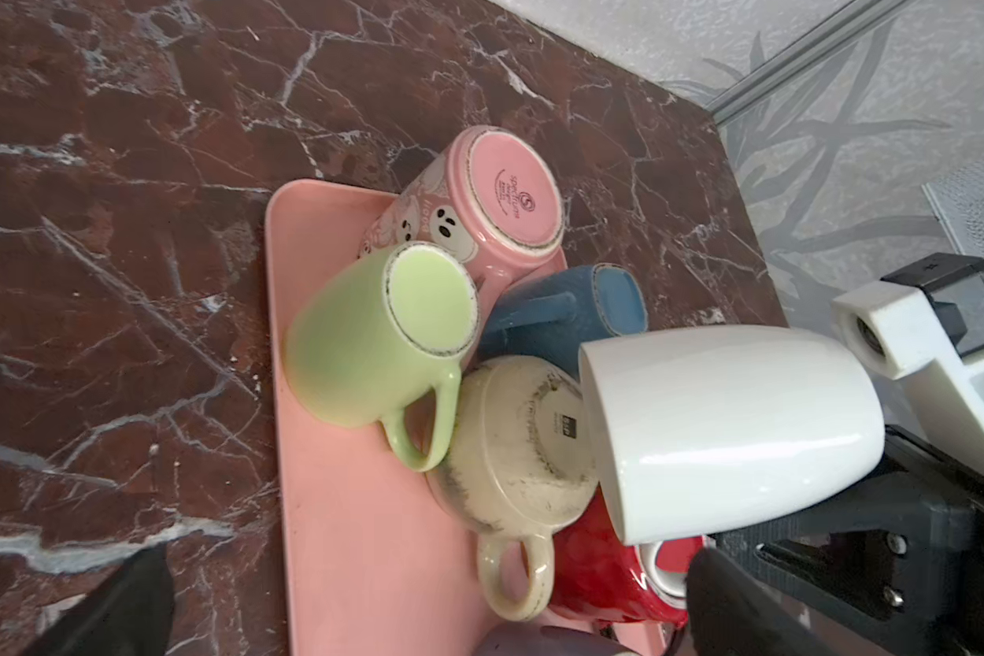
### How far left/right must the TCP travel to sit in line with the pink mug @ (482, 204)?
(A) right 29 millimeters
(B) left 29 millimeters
A

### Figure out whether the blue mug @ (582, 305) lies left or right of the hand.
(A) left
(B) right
B

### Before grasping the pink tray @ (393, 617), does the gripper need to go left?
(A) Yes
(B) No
A

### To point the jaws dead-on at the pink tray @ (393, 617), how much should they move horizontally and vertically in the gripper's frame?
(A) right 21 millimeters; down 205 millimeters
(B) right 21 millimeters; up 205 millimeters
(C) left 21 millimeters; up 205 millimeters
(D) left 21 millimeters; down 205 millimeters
D

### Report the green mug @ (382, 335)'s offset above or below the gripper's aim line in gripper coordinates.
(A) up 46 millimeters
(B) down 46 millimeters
B

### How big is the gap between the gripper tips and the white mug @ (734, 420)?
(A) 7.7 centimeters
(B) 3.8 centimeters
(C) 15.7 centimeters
C

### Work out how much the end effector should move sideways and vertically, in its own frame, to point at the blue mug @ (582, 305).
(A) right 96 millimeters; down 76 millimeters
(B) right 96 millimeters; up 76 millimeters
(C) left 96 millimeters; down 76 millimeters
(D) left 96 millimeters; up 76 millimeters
A

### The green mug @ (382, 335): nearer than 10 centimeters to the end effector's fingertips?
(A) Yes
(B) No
B

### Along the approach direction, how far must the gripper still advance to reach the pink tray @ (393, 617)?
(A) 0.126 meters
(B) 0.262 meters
A

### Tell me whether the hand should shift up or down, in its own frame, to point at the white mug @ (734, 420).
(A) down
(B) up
A

